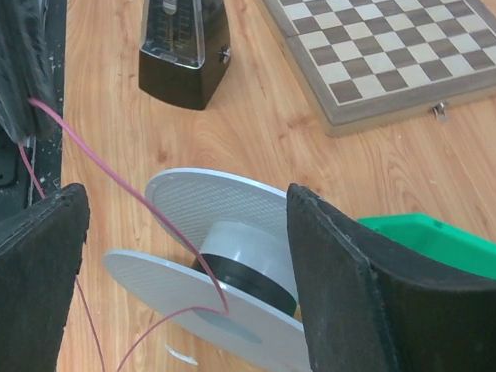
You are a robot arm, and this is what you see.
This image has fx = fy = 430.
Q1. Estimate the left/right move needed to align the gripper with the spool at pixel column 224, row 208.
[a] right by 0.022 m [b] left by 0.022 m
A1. a

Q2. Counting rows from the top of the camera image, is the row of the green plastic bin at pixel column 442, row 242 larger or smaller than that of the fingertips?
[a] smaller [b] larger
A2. b

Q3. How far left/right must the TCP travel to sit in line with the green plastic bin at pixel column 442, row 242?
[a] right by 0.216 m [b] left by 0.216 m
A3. a

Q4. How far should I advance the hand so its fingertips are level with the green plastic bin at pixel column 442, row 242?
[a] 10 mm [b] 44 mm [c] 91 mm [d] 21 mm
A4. c

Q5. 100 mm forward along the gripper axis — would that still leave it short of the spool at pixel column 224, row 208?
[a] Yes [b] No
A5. b

